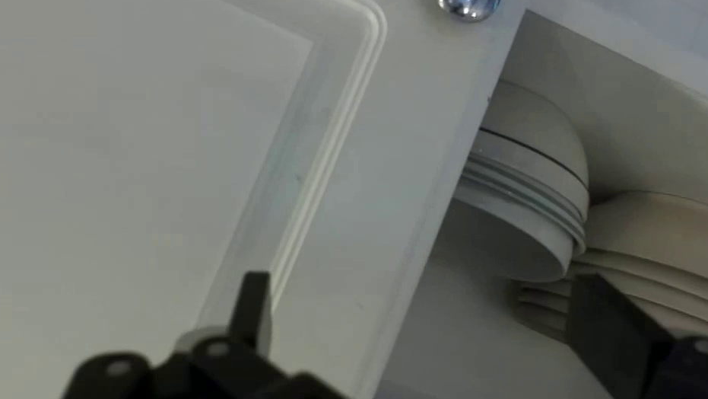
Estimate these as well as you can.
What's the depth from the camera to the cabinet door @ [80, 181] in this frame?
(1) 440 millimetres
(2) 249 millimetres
2
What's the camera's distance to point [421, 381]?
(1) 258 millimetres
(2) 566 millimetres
2
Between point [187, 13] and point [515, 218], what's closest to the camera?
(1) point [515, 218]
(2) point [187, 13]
2
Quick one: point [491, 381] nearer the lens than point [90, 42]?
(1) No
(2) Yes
1
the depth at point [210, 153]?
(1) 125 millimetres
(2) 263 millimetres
2
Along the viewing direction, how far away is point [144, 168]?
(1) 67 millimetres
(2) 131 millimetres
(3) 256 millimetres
3
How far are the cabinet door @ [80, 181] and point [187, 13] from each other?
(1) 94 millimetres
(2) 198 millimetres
1
